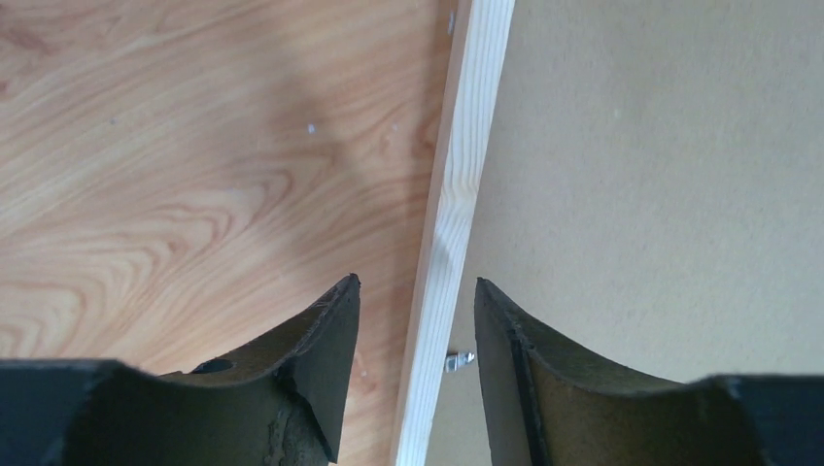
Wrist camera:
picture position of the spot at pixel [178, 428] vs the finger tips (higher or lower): lower
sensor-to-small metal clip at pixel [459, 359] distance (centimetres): 20.9
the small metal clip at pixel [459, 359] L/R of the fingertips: right
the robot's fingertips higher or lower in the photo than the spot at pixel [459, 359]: higher
